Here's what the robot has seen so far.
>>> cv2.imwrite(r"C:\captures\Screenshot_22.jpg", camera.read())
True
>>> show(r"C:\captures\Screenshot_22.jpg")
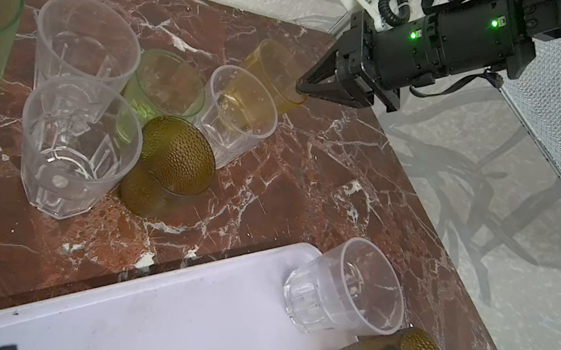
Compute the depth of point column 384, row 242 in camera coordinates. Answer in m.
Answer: Roughly 0.587 m.
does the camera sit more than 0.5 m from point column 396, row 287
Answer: No
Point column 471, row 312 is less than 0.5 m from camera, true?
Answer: No
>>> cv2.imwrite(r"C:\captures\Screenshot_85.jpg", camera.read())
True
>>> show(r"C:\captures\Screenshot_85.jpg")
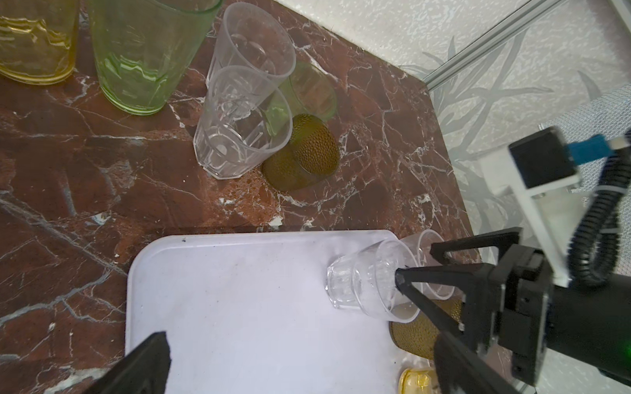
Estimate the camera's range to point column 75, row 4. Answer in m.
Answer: Approximately 0.187 m.
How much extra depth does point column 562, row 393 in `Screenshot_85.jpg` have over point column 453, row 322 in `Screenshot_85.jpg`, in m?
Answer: The gap is 0.380 m.
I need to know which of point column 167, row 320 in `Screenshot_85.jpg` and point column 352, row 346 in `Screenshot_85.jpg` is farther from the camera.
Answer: Point column 352, row 346 in `Screenshot_85.jpg` is the more distant one.
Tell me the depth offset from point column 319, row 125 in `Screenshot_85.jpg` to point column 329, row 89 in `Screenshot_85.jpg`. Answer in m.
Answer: Roughly 0.161 m.
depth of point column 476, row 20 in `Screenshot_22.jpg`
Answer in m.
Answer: Looks like 0.330 m.
